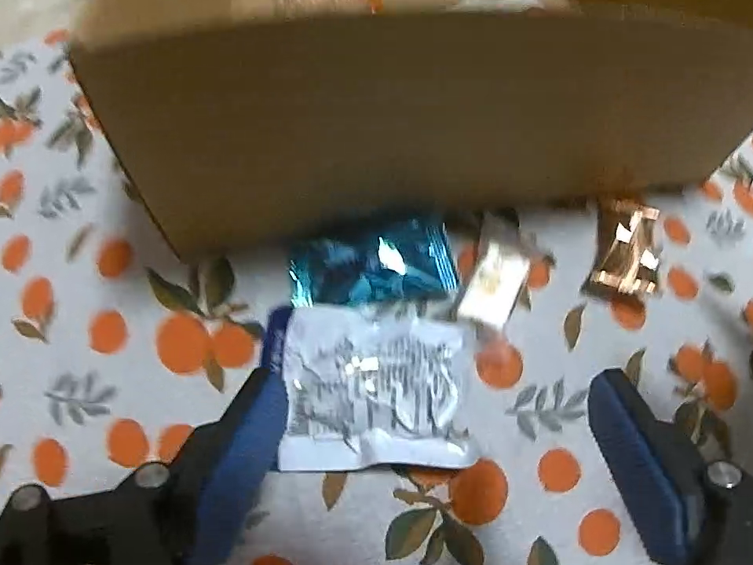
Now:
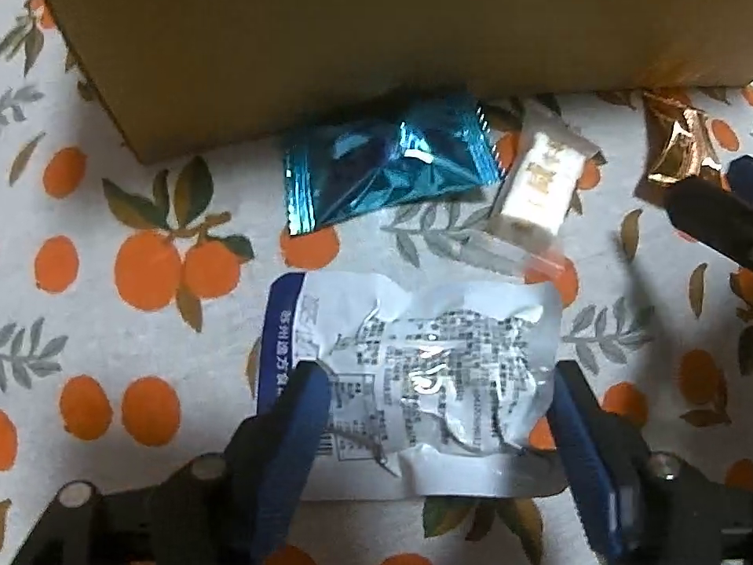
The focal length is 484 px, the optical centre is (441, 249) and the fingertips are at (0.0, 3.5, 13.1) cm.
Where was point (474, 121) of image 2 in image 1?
[439, 238]
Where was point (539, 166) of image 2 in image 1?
[489, 273]
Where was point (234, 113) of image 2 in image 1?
[251, 227]
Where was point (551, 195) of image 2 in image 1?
[498, 297]
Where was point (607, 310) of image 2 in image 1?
[547, 389]
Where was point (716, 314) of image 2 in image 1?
[653, 392]
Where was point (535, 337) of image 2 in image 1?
[482, 409]
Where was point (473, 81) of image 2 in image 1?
[444, 197]
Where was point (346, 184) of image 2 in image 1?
[337, 285]
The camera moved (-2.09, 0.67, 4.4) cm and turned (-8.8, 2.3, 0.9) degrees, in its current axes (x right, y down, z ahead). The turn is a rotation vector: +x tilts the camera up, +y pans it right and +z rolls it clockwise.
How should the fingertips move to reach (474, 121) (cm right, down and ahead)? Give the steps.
Same point in image 1: (439, 238)
Lens distortion: small
Corrected for the turn = (439, 238) rotated by (8.8, -2.3, -0.9) degrees = (419, 163)
Shift in x = 419 − 474 = -55 px
Pixels from centre = 419 − 441 = -22 px
Depth = (focal length × move right − pixels from centre × move ahead) ÷ shift = (484 × (-2.09) − (-22) × 4.4) ÷ (-55) = (-1011.56 − (-96.8)) ÷ (-55) = -914.76 ÷ (-55) = 16.6 cm
Right of the camera = (x − centre x) × depth ÷ focal length = (474 − 441) × 16.6 ÷ 484 = 1.1 cm
Down from the camera = (y − centre y) × depth ÷ focal length = (121 − 249) × 16.6 ÷ 484 = -4.4 cm
From the fingertips = (right, down, depth) − fingertips = (1.1, -4.4, 16.6) − (0.0, 3.5, 13.1) = (1.1, -7.9, 3.5) cm
Between the fingers? no
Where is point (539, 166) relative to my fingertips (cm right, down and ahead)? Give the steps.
Same point in image 1: (489, 273)
Lens distortion: small
Corrected for the turn = (489, 273) rotated by (8.8, -2.3, -0.9) degrees = (469, 198)
Shift in x = 469 − 539 = -70 px
Pixels from centre = 469 − 441 = 28 px
Depth = (focal length × move right − pixels from centre × move ahead) ÷ shift = (484 × (-2.09) − 28 × 4.4) ÷ (-70) = (-1011.56 − 123.2) ÷ (-70) = -1134.76 ÷ (-70) = 16.2 cm
Right of the camera = (x − centre x) × depth ÷ focal length = (539 − 441) × 16.2 ÷ 484 = 3.3 cm
Down from the camera = (y − centre y) × depth ÷ focal length = (166 − 249) × 16.2 ÷ 484 = -2.8 cm
From the fingertips = (right, down, depth) − fingertips = (3.3, -2.8, 16.2) − (0.0, 3.5, 13.1) = (3.3, -6.3, 3.1) cm
Between the fingers? no
